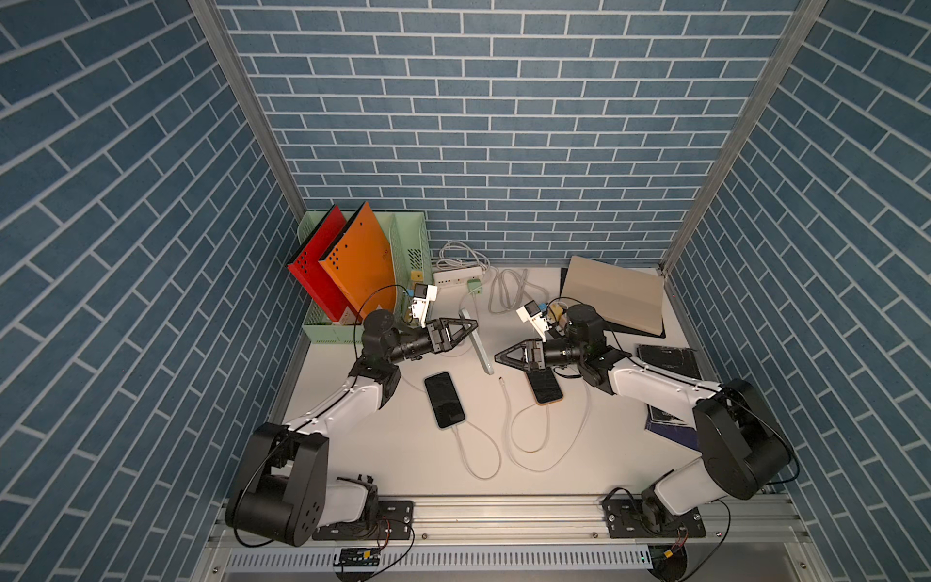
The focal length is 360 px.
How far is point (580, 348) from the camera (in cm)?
69.3
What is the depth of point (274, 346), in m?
0.965
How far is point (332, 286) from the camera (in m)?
0.867
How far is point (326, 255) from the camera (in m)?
0.821
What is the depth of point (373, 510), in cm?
67.2
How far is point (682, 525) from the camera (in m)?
0.744
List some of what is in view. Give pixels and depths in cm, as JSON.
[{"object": "right phone pink case", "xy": [543, 382], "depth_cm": 94.3}, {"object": "red file folder", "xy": [306, 263], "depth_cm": 84.4}, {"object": "white power strip", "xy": [460, 278], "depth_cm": 115.9}, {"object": "coiled white power cord", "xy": [506, 289], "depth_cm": 117.8}, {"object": "aluminium front rail", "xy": [727, 517], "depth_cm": 68.8}]
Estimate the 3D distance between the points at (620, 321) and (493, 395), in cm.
45.7
